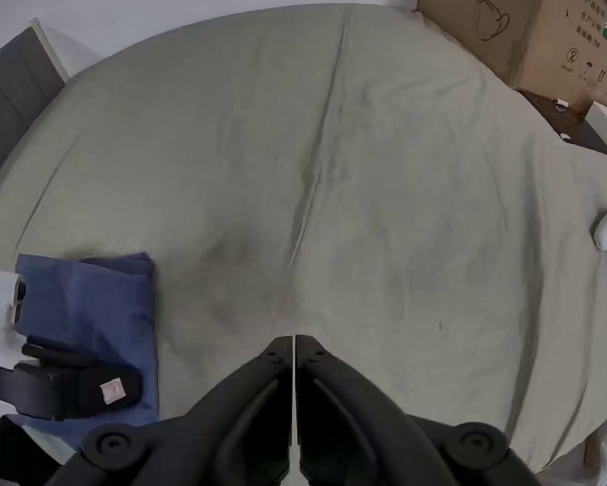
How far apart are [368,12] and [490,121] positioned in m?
0.584

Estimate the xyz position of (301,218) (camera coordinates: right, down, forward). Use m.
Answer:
(-0.001, -0.023, 0.242)

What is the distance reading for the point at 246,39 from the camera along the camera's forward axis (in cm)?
47.8

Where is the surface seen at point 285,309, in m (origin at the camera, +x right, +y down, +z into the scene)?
(-0.014, 0.054, 0.205)

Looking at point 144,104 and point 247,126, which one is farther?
point 144,104

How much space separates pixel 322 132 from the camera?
11.64 inches

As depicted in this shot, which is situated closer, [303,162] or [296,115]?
[303,162]

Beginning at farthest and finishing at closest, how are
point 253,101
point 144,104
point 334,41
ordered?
point 334,41 → point 144,104 → point 253,101

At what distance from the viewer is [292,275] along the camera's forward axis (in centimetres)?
21.8

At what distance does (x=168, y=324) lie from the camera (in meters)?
0.202

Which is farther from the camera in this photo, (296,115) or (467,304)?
(296,115)

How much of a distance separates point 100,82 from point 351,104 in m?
0.743

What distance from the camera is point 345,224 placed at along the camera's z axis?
0.237 m

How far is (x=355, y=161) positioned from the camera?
271mm

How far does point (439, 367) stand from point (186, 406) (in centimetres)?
20.8

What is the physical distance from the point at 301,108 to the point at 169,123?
0.205m

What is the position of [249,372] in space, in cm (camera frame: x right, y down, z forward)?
(-1.7, 4.2, 7.5)

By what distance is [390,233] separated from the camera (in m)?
0.230

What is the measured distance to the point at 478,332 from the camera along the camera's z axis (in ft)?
0.604

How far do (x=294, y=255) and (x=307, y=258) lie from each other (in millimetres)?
12

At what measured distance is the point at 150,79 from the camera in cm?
43.0

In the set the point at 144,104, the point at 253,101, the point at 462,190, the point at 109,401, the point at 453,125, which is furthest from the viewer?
the point at 144,104

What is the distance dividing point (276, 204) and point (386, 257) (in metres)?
0.116
